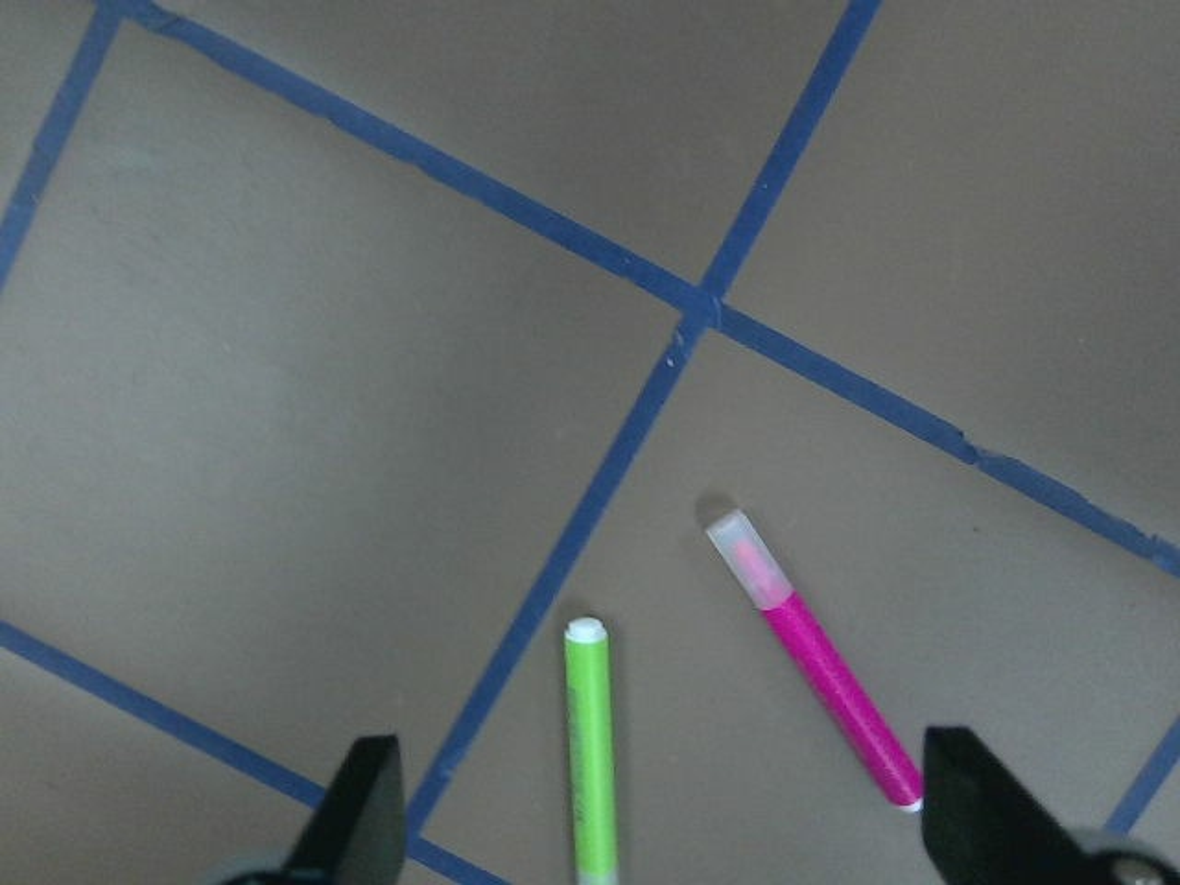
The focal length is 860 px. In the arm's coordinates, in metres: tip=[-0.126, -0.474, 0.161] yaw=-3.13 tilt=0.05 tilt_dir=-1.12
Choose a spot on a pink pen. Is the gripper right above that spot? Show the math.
Pink pen: pixel (734, 539)
Spot straight below the gripper: (635, 566)
Gap right in the image ≈ 0.036 m
Gap up in the image ≈ 0.012 m
Image right, in the arm's axes = (cos(yaw), sin(yaw)) = (cos(-3.13), sin(-3.13)) = (-1.000, -0.012)
Image up, in the arm's axes = (-sin(yaw), cos(yaw)) = (0.012, -1.000)
Move = gap right × image right + gap up × image up = 0.036 × (-1.000, -0.012) + 0.012 × (0.012, -1.000) = (-0.036, -0.012) m
New position = tip + move = (-0.126, -0.474) + (-0.036, -0.012) = (-0.162, -0.486) m
Length of the move = √((-0.036)² + (-0.012)²) = 0.038 m
Lined up (within 0.02 m)? 0.038 ≥ 0.02, so no
